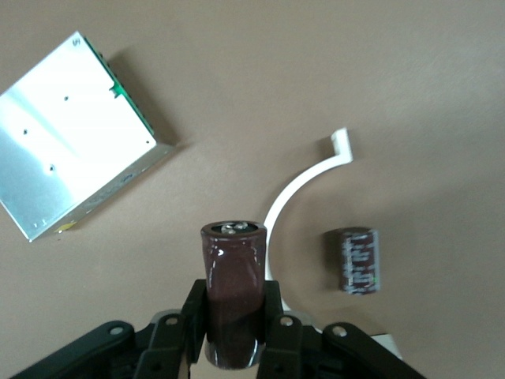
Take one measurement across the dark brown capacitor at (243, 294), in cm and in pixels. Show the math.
True size ≈ 2.5 cm
Edges: (207, 294), (264, 294)
Size in pixels = 264 - 207 = 57 px
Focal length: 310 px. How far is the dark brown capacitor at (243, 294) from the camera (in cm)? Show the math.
Depth = focal length · true size / size in pixels = 310 · 2.5 / 57 = 13.6 cm
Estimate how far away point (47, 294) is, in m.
0.281
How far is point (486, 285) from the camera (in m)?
0.247
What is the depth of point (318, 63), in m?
0.242
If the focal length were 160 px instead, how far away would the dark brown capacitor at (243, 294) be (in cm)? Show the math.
Depth = focal length · true size / size in pixels = 160 · 2.5 / 57 = 7.0 cm
